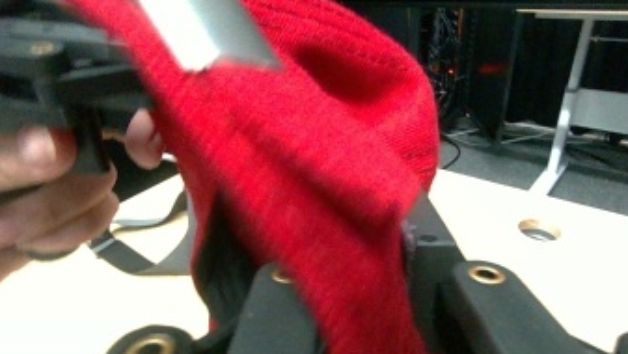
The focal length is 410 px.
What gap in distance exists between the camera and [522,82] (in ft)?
6.64

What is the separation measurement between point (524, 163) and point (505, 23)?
2.076ft

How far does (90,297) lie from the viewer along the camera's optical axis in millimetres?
458

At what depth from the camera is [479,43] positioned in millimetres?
1899

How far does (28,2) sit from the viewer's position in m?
0.13

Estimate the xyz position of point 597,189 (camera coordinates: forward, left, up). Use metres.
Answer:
(1.598, -1.147, -0.049)

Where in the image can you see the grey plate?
[198,17]

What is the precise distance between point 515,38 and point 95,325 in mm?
1597

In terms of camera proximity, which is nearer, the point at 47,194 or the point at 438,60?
the point at 47,194

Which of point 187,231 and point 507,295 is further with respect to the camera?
point 187,231

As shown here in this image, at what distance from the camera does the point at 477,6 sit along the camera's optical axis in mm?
1104

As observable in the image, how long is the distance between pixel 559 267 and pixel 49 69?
50.0cm

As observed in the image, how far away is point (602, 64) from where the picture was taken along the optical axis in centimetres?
173.1

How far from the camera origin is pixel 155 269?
493 mm

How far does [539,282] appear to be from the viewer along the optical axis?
424 mm

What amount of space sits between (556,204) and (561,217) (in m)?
0.03

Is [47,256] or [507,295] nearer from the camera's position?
[507,295]

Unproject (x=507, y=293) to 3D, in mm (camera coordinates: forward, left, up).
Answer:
(65, -32, -19)
